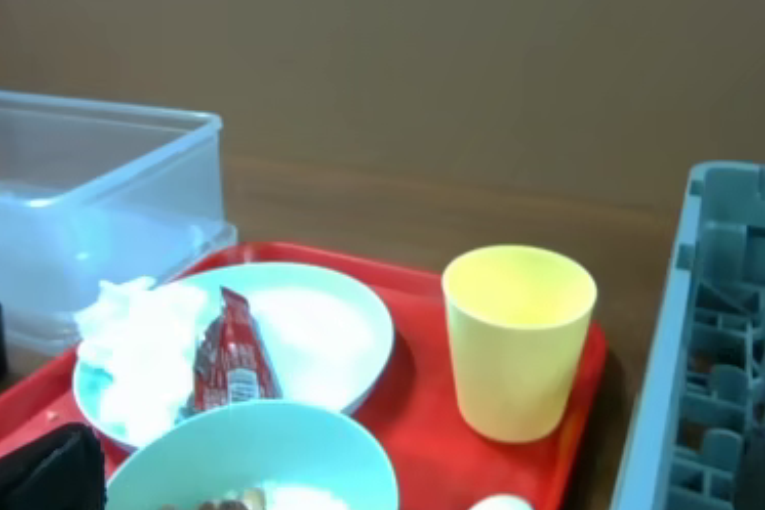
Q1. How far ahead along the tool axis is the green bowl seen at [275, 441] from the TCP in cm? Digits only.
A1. 16.8

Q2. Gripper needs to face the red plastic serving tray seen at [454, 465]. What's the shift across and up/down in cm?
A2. 1.7 to the right and 18.3 down

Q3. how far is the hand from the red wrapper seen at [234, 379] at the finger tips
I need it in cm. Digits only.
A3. 28.1

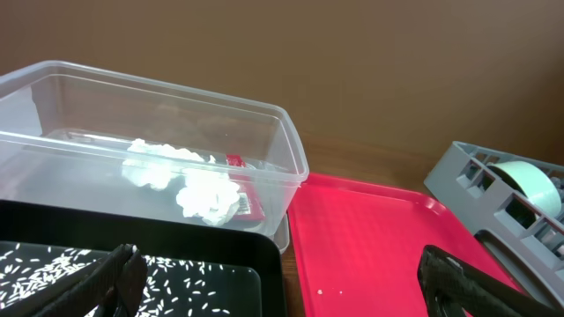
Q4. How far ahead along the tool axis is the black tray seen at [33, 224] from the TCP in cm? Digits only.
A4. 12.6

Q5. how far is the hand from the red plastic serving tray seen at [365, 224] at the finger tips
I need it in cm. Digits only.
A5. 34.6

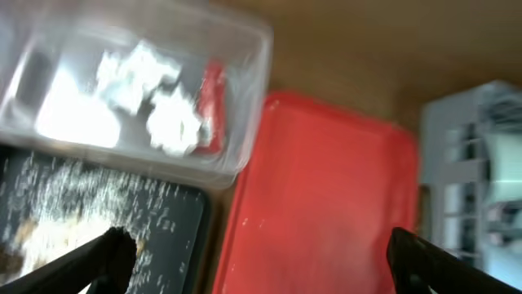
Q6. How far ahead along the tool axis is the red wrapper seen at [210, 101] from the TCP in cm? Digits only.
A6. 29.9

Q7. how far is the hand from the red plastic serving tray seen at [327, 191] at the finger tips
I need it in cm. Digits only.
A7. 34.3

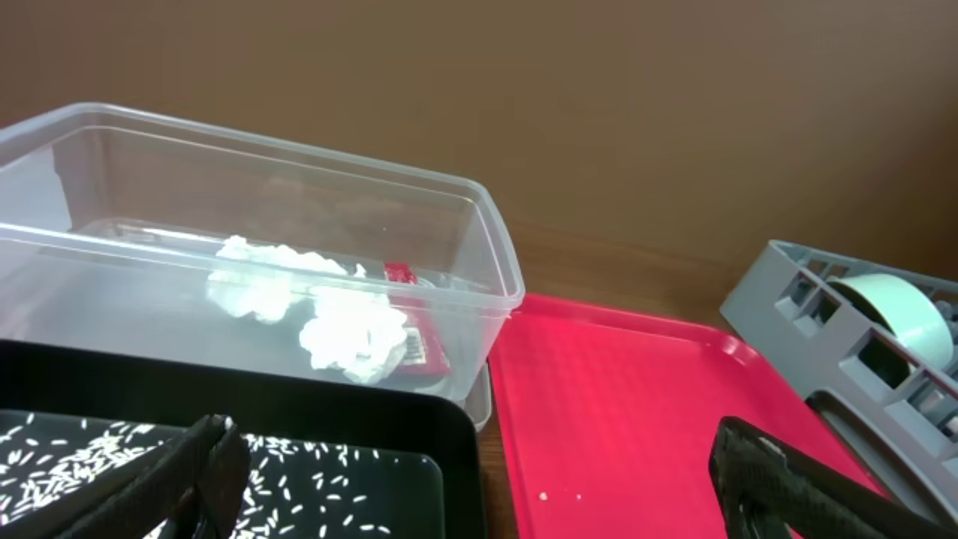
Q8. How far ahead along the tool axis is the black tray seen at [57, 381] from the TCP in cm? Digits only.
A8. 12.6

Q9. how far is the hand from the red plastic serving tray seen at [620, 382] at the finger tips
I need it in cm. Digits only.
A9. 34.6

